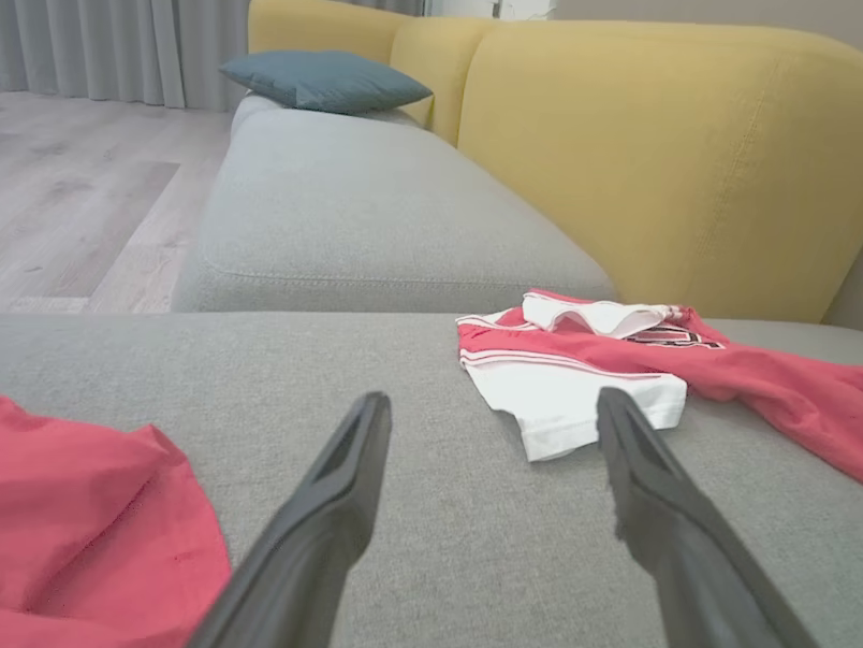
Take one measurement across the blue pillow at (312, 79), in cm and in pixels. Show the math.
Actual size ~ 64.9 cm
Edge pixels: (221, 70), (430, 91)
Size in the image = sqrt((430 - 221)**2 + (91 - 70)**2) = 210 px
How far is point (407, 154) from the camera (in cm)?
107.5
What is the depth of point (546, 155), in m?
1.02
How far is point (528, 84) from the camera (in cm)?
111.1
